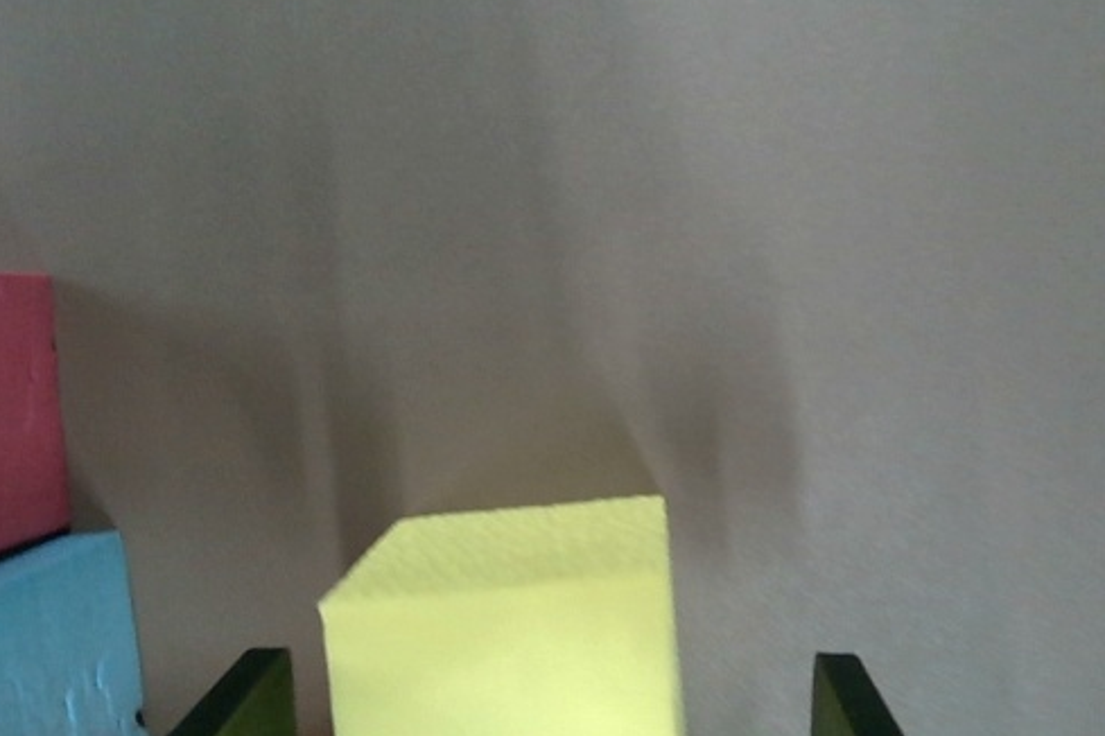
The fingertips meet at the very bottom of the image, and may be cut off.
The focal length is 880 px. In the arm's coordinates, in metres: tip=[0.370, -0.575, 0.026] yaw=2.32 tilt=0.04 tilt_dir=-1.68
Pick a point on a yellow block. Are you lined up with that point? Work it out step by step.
Yellow block: pixel (498, 642)
Where the gripper would land: (553, 701)
Gap right in the image ≈ -0.006 m
Gap up in the image ≈ 0.023 m
Image right, in the arm's axes = (cos(yaw), sin(yaw)) = (cos(2.32), sin(2.32)) = (-0.681, 0.732)
Image up, in the arm's axes = (-sin(yaw), cos(yaw)) = (-0.732, -0.681)
Move = gap right × image right + gap up × image up = -0.006 × (-0.681, 0.732) + 0.023 × (-0.732, -0.681) = (-0.013, -0.020) m
New position = tip + move = (0.370, -0.575) + (-0.013, -0.020) = (0.357, -0.595) m
Distance to move = √((-0.013)² + (-0.020)²) = 0.024 m
Lined up (within 0.02 m)? 0.024 ≥ 0.02, so no
